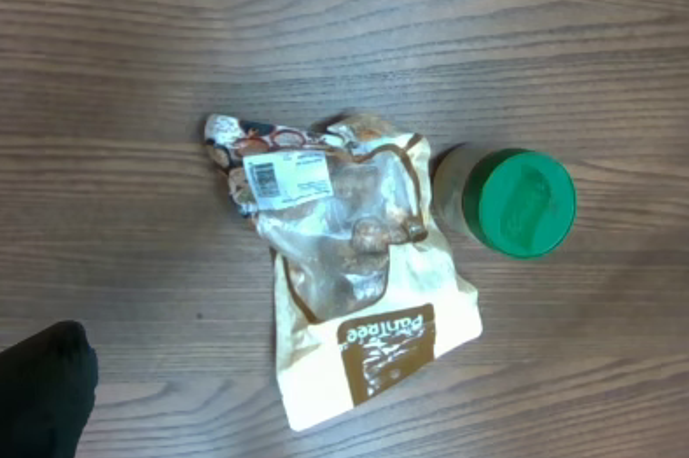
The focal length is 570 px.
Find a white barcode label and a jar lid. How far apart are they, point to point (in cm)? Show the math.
White barcode label: at (285, 173), depth ≈ 34.6 cm
Jar lid: at (518, 191), depth ≈ 34.1 cm
Gap across the image ≈ 14.1 cm
Depth gap = 34.6 - 34.1 = 0.5 cm
Total distance = sqrt(gap across the image^2 + depth gap^2) = sqrt(14.1^2 + 0.5^2) = 14.1 cm
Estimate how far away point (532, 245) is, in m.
0.346
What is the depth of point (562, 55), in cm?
43.2
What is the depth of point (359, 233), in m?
0.374
